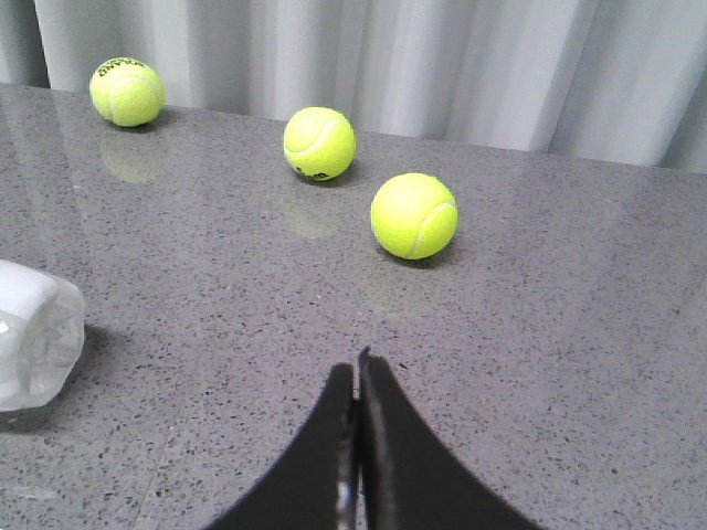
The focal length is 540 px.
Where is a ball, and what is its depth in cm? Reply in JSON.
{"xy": [413, 207], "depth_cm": 39.2}
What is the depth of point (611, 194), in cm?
56.3
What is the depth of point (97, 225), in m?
0.416
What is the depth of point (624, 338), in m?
0.379
